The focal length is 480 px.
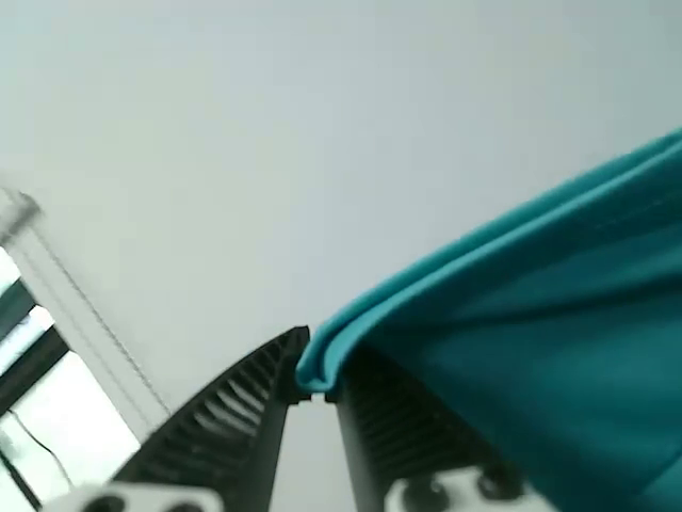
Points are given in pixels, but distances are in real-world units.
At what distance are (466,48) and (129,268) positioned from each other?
0.985ft

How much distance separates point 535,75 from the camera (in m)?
0.300

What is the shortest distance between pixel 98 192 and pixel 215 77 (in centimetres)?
13.9

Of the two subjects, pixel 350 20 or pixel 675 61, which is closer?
pixel 675 61

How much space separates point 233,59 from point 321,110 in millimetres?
86

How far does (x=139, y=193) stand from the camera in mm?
392

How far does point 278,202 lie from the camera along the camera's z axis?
0.351 metres

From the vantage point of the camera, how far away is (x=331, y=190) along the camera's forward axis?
1.110ft

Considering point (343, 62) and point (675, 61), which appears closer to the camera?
point (675, 61)

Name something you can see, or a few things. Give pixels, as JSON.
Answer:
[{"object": "teal shirt", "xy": [533, 319]}]

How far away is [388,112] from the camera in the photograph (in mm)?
329

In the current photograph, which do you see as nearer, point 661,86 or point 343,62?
point 661,86

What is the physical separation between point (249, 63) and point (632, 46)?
25.5 centimetres

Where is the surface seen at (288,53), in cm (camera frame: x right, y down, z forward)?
(-3.7, -14.9, 35.6)

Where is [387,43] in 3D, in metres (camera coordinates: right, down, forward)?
(0.033, -0.147, 0.332)

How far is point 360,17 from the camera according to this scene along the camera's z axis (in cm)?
33.9

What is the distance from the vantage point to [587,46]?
29.2cm

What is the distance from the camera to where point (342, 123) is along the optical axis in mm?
339
